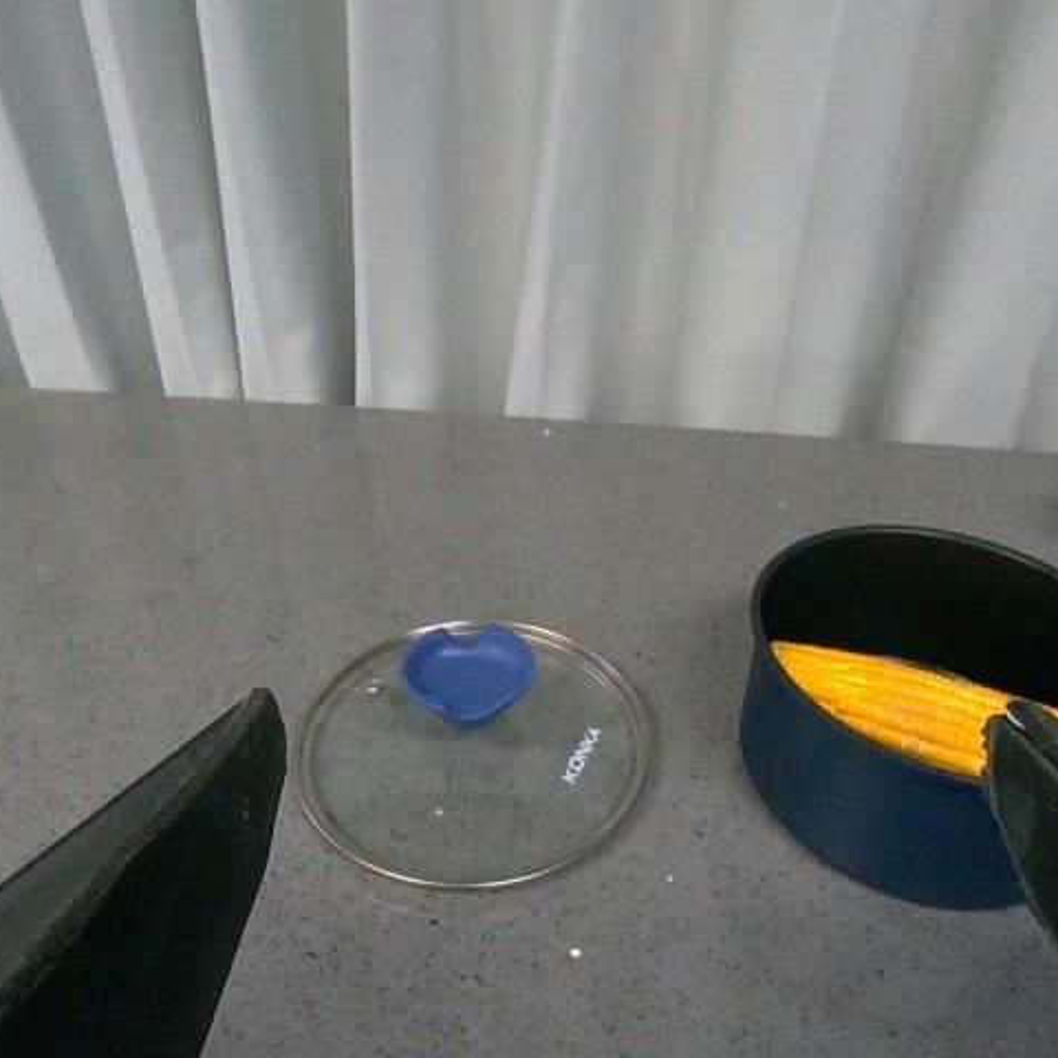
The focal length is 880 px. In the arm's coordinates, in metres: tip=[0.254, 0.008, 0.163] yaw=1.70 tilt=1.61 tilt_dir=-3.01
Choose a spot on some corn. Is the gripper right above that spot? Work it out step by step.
Corn: pixel (929, 715)
Spot straight below the gripper: below the picture
Gap right in the picture ≈ 0.153 m
Gap up in the picture ≈ 0.206 m
Picture right, in the arm's axes = (cos(yaw), sin(yaw)) = (cos(1.70), sin(1.70)) = (-0.129, 0.992)
Picture up, in the arm's axes = (-sin(yaw), cos(yaw)) = (-0.992, -0.129)
Move = gap right × picture right + gap up × picture up = 0.153 × (-0.129, 0.992) + 0.206 × (-0.992, -0.129) = (-0.224, 0.125) m
Target = tip + move = (0.254, 0.008) + (-0.224, 0.125) = (0.030, 0.133) m
Distance to move = √((-0.224)² + 0.125²) = 0.257 m
Lined up (within 0.02 m)? 0.257 ≥ 0.02, so no
